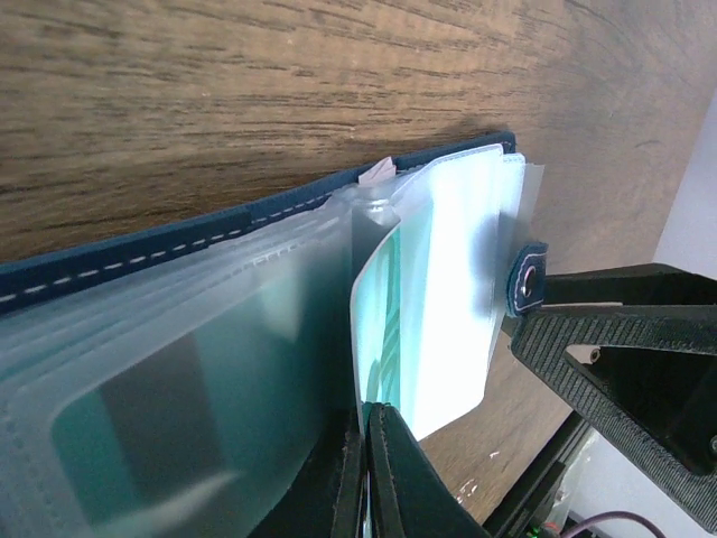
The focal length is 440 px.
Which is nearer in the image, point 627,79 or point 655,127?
point 627,79

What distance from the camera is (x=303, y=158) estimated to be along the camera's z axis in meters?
0.08

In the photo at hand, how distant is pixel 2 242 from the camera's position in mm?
54

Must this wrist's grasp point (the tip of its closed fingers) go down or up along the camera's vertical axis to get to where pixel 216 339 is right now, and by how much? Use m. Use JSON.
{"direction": "up", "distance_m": 0.024}

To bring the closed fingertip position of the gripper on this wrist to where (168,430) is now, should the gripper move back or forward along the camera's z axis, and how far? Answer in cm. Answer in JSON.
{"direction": "back", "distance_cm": 2.5}

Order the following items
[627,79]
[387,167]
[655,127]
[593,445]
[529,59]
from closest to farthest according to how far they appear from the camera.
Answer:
[387,167]
[529,59]
[627,79]
[655,127]
[593,445]

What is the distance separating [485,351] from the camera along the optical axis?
0.15 m

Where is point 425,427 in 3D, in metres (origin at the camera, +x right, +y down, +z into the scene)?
(0.021, 0.052, 0.146)

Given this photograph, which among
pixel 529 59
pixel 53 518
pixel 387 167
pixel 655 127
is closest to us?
pixel 53 518

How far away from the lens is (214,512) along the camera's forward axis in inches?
3.32

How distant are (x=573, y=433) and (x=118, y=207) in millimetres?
462

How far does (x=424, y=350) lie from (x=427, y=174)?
0.05m

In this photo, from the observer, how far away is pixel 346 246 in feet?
0.29

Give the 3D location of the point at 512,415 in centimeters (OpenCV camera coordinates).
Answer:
(8.9, 8.5, 26.0)

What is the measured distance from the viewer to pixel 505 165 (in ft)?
0.41

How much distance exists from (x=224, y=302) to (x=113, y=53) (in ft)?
0.12

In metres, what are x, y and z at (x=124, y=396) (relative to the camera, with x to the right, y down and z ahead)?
(-0.035, 0.018, 0.063)

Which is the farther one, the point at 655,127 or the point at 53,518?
the point at 655,127

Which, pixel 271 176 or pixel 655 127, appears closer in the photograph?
pixel 271 176

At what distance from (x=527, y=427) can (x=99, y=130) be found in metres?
0.31

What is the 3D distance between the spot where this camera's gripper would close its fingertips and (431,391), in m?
0.05

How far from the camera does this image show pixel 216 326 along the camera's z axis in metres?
0.07

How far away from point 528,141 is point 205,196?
12.2cm

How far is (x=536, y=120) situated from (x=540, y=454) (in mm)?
341

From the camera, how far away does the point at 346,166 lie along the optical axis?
0.306 feet

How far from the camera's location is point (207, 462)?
3.10 inches

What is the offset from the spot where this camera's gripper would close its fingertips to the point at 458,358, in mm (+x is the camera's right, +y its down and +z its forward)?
(30, -7, 47)
